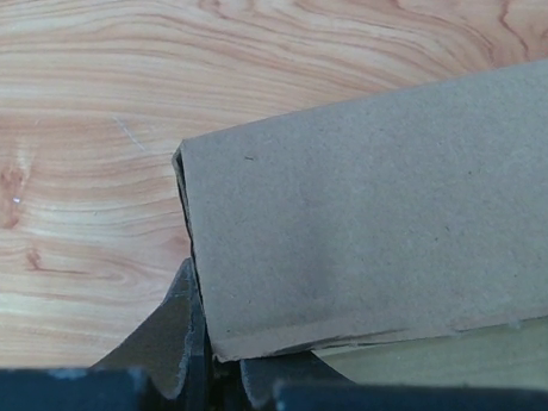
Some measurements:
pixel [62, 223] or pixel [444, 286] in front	pixel [444, 286]
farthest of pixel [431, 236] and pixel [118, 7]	pixel [118, 7]
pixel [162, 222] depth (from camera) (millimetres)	195
